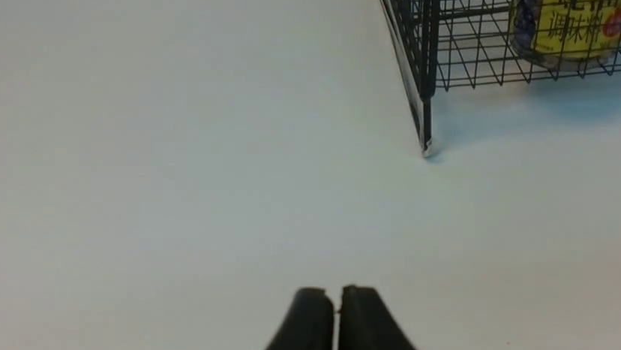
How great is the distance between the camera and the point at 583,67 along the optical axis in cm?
36.0

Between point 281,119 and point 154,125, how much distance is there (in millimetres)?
69

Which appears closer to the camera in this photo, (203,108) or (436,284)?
(436,284)

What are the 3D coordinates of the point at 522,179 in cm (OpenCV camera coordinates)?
(10.1, 0.2, 32.1)

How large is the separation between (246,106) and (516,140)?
5.79 inches

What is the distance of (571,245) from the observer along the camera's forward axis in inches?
11.34

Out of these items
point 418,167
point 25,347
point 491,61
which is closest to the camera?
point 25,347

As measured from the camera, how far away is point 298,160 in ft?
1.118

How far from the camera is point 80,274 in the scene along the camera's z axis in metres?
0.291

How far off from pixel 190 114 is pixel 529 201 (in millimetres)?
185

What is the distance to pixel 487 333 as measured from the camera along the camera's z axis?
0.257 m

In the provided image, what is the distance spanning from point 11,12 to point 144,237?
265 mm

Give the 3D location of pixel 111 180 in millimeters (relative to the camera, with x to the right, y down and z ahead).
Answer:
(-98, 3, 337)

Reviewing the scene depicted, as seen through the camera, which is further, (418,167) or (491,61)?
(491,61)

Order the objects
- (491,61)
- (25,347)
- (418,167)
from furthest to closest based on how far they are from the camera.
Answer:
(491,61) > (418,167) > (25,347)

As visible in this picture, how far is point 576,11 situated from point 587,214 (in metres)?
0.104

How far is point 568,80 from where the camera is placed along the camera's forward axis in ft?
1.248

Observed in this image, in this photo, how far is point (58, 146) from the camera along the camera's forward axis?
1.182ft

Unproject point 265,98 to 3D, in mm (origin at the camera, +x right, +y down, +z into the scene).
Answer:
(-26, -44, 385)

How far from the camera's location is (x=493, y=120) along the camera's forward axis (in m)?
0.357

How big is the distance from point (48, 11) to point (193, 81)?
15.1 cm

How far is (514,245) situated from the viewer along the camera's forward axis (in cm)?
28.9

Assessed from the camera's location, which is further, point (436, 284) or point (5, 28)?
point (5, 28)
